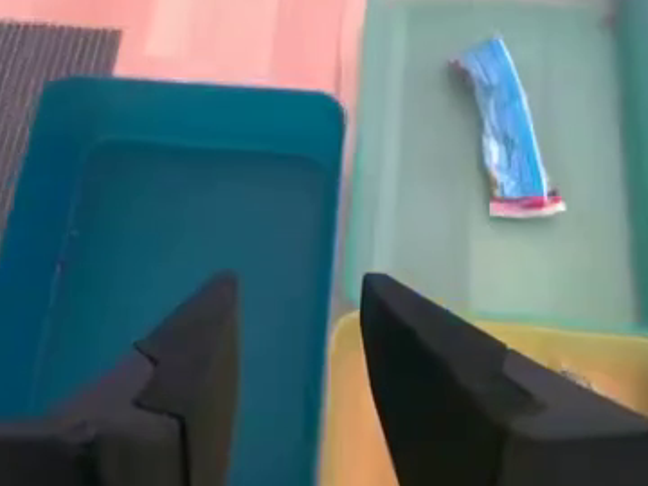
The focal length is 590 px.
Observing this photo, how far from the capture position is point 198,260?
1.226 feet

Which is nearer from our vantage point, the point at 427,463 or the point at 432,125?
the point at 427,463

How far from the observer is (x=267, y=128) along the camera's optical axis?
36.9cm

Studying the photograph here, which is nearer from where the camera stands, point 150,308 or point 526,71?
point 150,308

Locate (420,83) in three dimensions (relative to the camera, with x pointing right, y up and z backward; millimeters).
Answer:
(66, 112, -415)

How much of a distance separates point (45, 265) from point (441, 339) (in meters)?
0.328

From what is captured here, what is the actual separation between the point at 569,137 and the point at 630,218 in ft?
0.209

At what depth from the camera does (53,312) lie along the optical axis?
0.358 meters

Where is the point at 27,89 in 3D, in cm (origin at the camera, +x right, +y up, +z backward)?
(-22.0, 11.4, -40.2)

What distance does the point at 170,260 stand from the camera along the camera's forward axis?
373 millimetres

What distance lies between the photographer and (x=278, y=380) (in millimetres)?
356

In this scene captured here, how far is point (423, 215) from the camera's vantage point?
0.389 metres

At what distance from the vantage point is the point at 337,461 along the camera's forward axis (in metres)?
0.345

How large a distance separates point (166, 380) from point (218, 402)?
0.059 ft

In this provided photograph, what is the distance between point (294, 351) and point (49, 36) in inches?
11.79

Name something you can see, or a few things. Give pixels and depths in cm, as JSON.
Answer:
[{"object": "green bin", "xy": [425, 218], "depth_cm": 38.8}]

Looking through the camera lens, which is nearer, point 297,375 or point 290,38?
point 297,375

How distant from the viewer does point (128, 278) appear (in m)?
0.368
